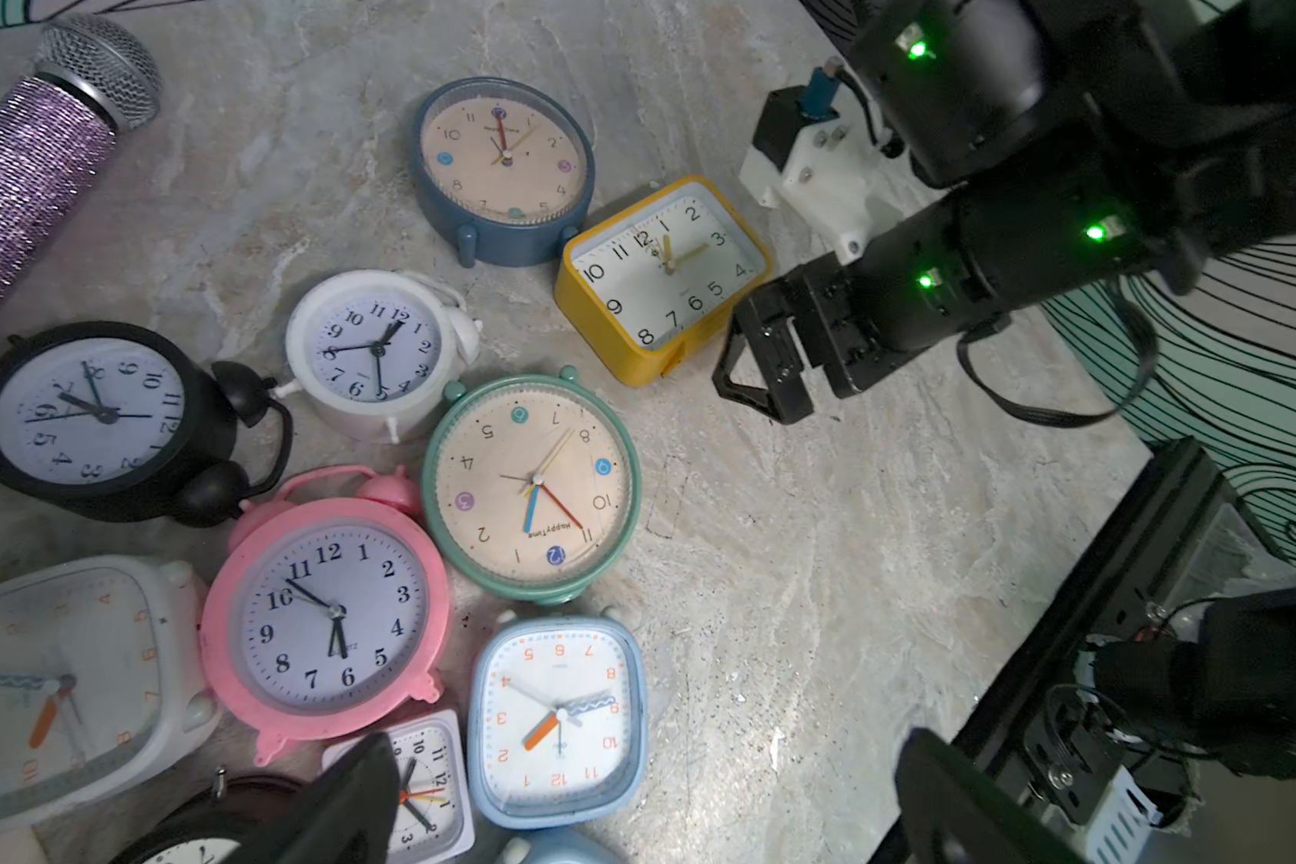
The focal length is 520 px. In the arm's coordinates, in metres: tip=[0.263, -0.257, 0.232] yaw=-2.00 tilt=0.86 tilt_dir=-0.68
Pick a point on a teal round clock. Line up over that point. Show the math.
Teal round clock: at (532, 484)
Going straight down, the gripper lands at: (544, 689)
Offset right in the image ≈ -0.014 m
Offset up in the image ≈ 0.103 m
Image right, in the arm's axes = (cos(yaw), sin(yaw)) = (cos(-2.00), sin(-2.00)) = (-0.416, -0.909)
Image up, in the arm's axes = (-sin(yaw), cos(yaw)) = (0.909, -0.416)
Move = offset right × image right + offset up × image up = -0.014 × (-0.416, -0.909) + 0.103 × (0.909, -0.416) = (0.099, -0.030) m
Goal = tip + move = (0.263, -0.257) + (0.099, -0.030) = (0.362, -0.287) m
Length of the move = √(0.099² + (-0.030)²) = 0.103 m
Lined up already (within 0.02 m)? 0.103 ≥ 0.02, so no
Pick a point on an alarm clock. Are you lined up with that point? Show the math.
Alarm clock: at (501, 163)
Going straight down, the gripper lands at: (544, 689)
Offset right in the image ≈ -0.052 m
Offset up in the image ≈ 0.320 m
Image right, in the arm's axes = (cos(yaw), sin(yaw)) = (cos(-2.00), sin(-2.00)) = (-0.416, -0.909)
Image up, in the arm's axes = (-sin(yaw), cos(yaw)) = (0.909, -0.416)
Move = offset right × image right + offset up × image up = -0.052 × (-0.416, -0.909) + 0.320 × (0.909, -0.416) = (0.313, -0.086) m
Goal = tip + move = (0.263, -0.257) + (0.313, -0.086) = (0.576, -0.343) m
Length of the move = √(0.313² + (-0.086)²) = 0.325 m
Lined up (within 0.02 m)? 0.325 ≥ 0.02, so no
